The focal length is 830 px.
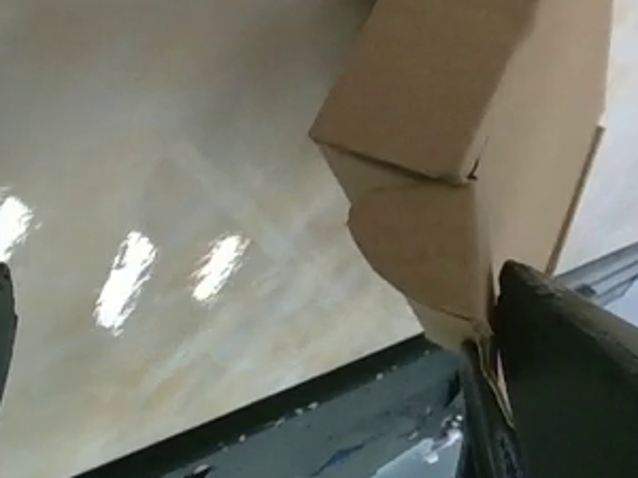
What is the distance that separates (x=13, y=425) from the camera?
190mm

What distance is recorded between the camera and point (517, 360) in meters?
0.140

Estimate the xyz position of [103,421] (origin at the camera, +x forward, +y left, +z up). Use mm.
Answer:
(223, 58, -49)

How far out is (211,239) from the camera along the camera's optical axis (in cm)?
19.5

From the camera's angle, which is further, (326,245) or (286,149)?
(326,245)

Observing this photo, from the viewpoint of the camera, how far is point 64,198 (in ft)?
0.480

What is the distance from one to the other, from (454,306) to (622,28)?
20.7 centimetres

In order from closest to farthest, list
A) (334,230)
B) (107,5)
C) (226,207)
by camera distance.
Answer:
(107,5)
(226,207)
(334,230)

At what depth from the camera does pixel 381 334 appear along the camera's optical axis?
1.170ft

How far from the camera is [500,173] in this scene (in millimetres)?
144

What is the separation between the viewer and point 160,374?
22.8 centimetres

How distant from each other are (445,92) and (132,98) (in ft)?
0.174

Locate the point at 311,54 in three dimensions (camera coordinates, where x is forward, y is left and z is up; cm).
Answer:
(17.2, 0.2, 3.9)

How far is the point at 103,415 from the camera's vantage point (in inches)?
8.65

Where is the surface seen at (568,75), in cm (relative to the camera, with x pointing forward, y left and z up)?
(17.4, -5.1, 3.4)

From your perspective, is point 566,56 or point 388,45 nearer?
point 388,45

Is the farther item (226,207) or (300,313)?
(300,313)

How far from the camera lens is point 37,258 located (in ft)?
0.501

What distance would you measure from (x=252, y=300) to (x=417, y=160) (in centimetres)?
11.8

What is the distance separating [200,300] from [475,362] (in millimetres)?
69

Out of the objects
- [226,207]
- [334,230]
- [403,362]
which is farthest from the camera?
[403,362]

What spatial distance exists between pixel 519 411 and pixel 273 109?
7.8cm

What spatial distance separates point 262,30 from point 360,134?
37 mm
